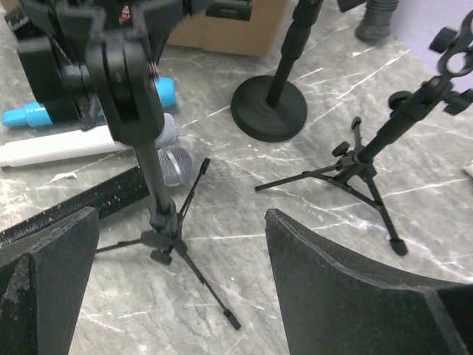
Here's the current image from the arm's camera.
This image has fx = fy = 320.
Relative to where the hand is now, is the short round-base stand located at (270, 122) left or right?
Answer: right
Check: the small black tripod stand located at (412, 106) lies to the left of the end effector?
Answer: No
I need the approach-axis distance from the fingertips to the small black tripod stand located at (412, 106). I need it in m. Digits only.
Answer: 0.137
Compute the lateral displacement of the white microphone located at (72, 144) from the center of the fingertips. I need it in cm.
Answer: left: 14.6
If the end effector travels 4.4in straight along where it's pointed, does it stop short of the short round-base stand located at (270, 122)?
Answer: Yes
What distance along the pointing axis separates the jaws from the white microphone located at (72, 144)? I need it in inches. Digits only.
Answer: 8.1
